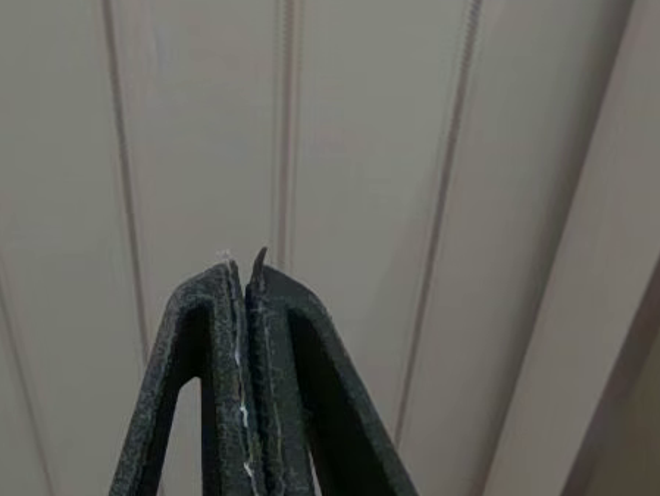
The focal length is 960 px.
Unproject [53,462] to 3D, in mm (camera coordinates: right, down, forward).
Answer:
(-268, 208, 893)

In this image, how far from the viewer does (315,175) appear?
70.2cm

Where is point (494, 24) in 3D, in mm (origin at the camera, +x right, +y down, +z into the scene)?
(98, -137, 638)

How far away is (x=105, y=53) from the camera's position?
2.035 ft

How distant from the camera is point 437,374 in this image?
85.4 cm

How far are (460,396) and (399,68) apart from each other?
339 millimetres

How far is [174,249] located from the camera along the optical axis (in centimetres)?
73.3

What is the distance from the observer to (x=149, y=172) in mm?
685

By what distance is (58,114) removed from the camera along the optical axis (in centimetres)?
64.3

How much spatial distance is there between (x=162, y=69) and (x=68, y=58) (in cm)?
6.2

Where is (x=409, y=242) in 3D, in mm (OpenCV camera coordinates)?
(56, -3, 751)

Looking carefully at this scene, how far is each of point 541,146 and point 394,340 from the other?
0.21 meters

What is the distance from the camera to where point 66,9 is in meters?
0.60

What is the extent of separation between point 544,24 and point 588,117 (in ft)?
0.27

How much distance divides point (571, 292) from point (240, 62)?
27.7 cm

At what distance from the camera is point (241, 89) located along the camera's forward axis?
0.65 m

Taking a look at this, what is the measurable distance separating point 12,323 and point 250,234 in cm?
21.7

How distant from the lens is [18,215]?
2.282 ft
